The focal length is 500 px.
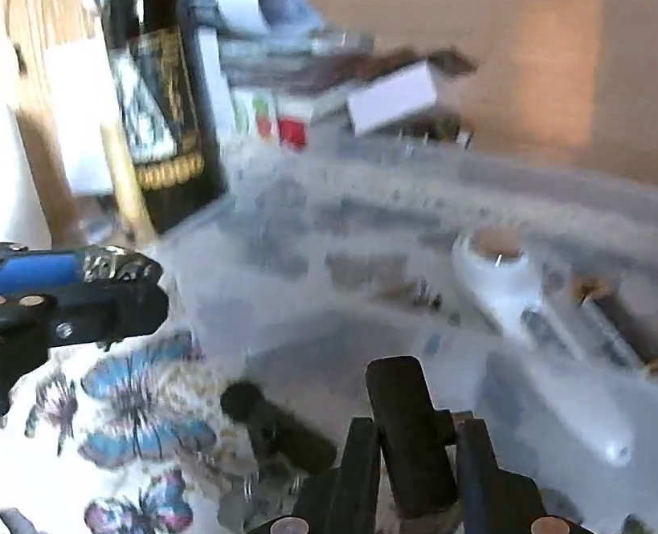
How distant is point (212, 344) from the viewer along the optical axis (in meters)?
0.264

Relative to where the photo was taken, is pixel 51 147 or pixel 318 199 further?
pixel 51 147

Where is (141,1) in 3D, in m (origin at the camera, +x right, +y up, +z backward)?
(-0.140, 0.190, -0.302)

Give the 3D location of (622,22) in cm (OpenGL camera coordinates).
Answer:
(20.8, 19.2, -29.2)

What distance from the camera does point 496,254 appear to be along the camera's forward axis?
24.4cm

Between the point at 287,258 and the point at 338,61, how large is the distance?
0.517 feet

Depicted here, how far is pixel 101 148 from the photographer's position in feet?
1.410

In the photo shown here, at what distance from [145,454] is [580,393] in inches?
7.77

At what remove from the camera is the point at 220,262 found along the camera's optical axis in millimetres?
330

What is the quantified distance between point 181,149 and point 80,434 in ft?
0.713

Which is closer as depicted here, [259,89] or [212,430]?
[212,430]

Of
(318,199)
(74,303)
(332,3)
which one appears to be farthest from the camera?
(332,3)

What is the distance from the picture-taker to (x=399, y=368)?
0.131 metres

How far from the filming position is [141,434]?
219mm

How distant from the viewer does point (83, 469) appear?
20.2 cm

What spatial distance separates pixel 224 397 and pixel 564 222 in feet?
0.839

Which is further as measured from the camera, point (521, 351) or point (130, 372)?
point (130, 372)

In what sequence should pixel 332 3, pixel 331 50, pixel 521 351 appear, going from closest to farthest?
1. pixel 521 351
2. pixel 331 50
3. pixel 332 3

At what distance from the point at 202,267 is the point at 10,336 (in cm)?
22.9

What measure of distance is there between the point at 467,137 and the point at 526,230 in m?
0.089

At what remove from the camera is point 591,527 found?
0.147 meters

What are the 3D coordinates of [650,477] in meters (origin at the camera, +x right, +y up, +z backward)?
(0.129, -0.085, -0.158)

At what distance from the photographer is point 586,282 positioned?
0.841 ft
